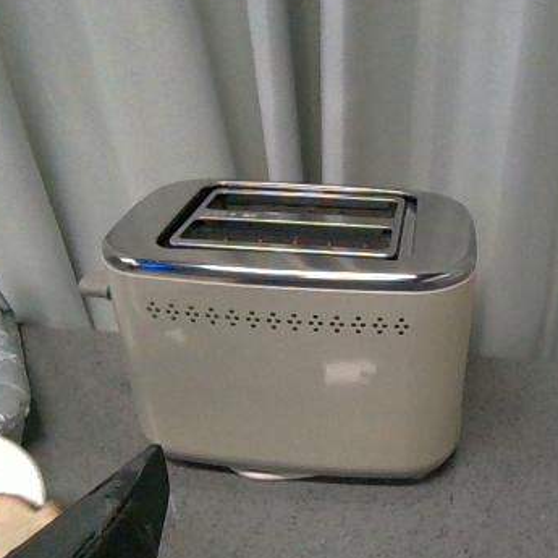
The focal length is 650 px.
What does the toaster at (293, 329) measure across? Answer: 232 mm
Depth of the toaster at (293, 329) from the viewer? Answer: 408 mm
